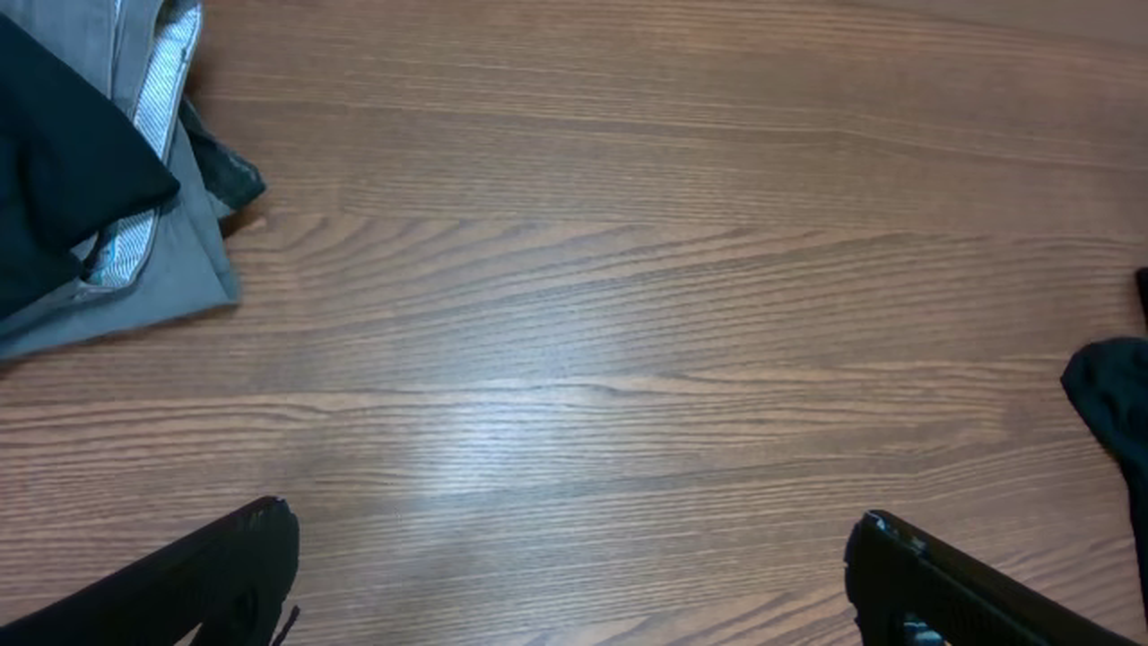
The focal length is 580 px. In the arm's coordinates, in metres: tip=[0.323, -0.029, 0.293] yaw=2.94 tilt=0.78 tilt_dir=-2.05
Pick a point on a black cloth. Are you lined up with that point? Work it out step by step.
Black cloth: at (85, 176)
Spot straight below the gripper: (449, 502)
Gap right in the picture: about -0.197 m
Gap up in the picture: about 0.155 m
Picture right, in the arm's axes = (cos(yaw), sin(yaw)) = (cos(2.94), sin(2.94)) = (-0.980, 0.200)
Picture up, in the arm's axes = (-sin(yaw), cos(yaw)) = (-0.200, -0.980)
Move = gap right * picture right + gap up * picture up = -0.197 * (-0.980, 0.200) + 0.155 * (-0.200, -0.980) = (0.162, -0.191) m
Target = tip + move = (0.323, -0.029) + (0.162, -0.191) = (0.485, -0.220) m
Distance to move = sqrt(0.162^2 + (-0.191)^2) = 0.250 m
Lined up (within 0.02 m)? 0.250 >= 0.02, so no
